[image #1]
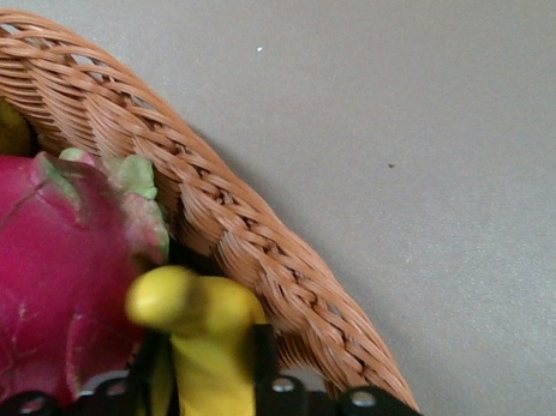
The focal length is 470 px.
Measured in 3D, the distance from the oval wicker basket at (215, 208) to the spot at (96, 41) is 0.134 m.
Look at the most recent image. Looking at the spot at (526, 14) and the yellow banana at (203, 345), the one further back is the spot at (526, 14).
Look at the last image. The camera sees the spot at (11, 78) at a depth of 0.179 m.
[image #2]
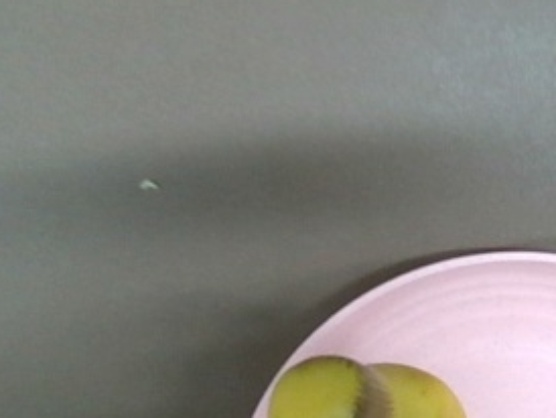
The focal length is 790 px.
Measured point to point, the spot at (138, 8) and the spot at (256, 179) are 0.074 m apart.
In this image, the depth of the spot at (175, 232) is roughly 0.302 m.
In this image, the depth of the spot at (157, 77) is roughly 0.298 m.
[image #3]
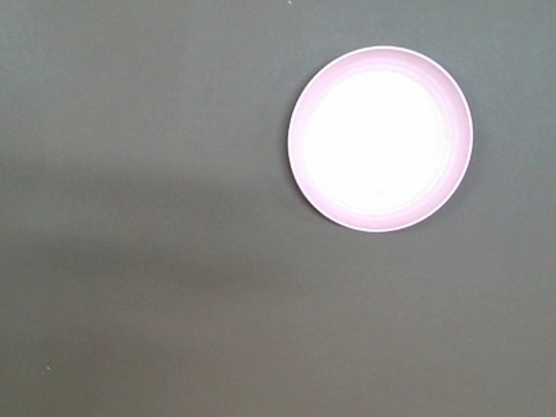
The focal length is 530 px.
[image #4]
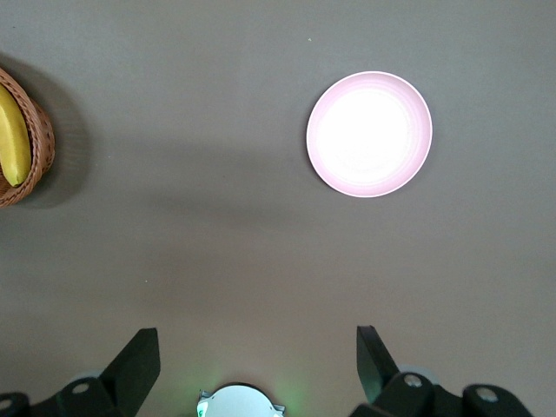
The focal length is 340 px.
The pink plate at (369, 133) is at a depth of 0.547 m.
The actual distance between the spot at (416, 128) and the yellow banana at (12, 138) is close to 0.655 m.
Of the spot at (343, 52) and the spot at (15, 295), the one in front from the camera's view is the spot at (343, 52).
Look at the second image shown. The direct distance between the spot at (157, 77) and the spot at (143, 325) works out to 0.092 m.
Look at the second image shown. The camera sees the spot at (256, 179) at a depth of 0.295 m.
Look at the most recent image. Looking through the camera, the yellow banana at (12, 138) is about 0.541 m away.
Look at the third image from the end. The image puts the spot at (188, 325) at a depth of 0.304 m.
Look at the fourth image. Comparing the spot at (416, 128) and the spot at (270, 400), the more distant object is the spot at (270, 400).
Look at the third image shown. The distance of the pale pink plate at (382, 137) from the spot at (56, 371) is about 0.496 m.
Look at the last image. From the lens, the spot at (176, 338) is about 0.692 m away.
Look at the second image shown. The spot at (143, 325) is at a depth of 0.307 m.
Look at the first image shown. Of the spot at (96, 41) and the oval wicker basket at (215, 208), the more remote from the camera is the spot at (96, 41).
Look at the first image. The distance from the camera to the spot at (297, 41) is 0.223 m.
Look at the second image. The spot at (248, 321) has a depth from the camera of 0.300 m.
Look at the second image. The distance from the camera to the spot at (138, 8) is 0.297 m.
